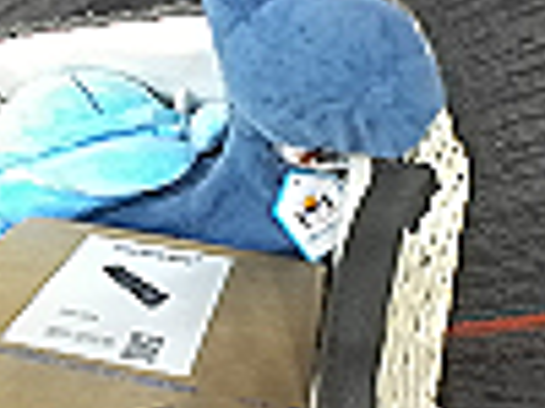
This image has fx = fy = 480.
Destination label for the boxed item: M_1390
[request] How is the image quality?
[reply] Blurry, low resolution, with bright highlights
[request] What distance is the blue plush toy at <307, 68> from the camera at? Give it in cm.
[reply] 13.5 centimetres
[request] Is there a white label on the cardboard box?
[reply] Yes, the box has a white label on it.
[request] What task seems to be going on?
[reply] Handling items in a basket
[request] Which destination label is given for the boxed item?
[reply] The boxed item's destination label is M_1390.
